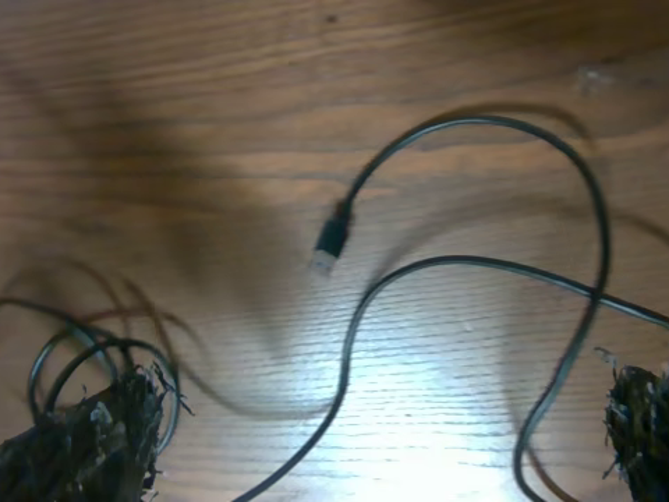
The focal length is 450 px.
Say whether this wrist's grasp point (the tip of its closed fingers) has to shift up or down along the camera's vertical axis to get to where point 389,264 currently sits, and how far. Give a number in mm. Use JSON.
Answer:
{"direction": "up", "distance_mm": 27}

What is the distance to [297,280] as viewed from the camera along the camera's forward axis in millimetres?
267

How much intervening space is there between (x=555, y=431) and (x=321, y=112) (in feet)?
0.732

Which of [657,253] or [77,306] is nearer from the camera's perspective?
[657,253]

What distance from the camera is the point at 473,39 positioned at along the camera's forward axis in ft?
0.746

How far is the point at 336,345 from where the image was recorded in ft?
0.879

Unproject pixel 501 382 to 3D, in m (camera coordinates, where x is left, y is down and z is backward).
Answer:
(-0.095, 0.075, -0.250)

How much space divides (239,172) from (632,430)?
22.9 cm

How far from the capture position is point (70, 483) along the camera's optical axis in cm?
7.4

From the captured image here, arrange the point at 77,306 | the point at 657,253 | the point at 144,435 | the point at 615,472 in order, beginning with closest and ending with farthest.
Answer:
the point at 144,435
the point at 657,253
the point at 615,472
the point at 77,306

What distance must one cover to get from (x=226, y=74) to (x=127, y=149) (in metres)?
0.076

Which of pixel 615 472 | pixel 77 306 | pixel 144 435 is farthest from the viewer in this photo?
pixel 77 306

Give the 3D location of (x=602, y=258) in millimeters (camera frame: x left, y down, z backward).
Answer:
(-143, 4, -228)

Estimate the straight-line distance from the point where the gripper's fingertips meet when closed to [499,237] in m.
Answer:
0.171

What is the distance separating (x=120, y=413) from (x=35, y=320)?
27.4 centimetres

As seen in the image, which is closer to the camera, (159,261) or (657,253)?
(657,253)

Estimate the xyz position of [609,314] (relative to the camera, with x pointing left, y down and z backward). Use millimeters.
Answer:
(-149, 34, -231)

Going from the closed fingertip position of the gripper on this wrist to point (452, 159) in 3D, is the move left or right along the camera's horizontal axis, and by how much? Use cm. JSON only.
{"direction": "right", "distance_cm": 5.5}

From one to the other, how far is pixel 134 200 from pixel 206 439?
157 millimetres

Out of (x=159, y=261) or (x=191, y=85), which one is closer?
(x=191, y=85)

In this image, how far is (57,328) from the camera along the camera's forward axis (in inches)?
12.11

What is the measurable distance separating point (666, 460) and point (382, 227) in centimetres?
18.8

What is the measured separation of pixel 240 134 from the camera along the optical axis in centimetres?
26.2

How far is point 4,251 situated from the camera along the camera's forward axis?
30.8 cm

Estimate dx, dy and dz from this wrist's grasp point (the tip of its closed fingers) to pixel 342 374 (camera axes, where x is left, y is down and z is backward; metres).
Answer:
(0.003, 0.039, -0.175)

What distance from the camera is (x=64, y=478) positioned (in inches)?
2.86

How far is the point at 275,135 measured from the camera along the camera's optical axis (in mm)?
258
